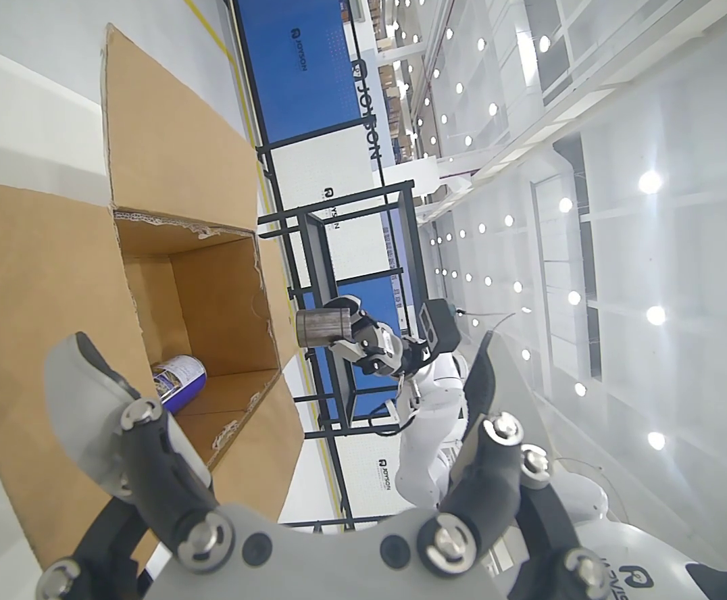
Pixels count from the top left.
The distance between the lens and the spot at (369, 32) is 3.26 m.
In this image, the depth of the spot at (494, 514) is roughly 0.07 m.
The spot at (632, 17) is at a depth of 3.17 m.
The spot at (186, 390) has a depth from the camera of 0.39 m.
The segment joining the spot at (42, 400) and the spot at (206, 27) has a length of 3.33 m.
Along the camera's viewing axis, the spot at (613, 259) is 4.16 m out.
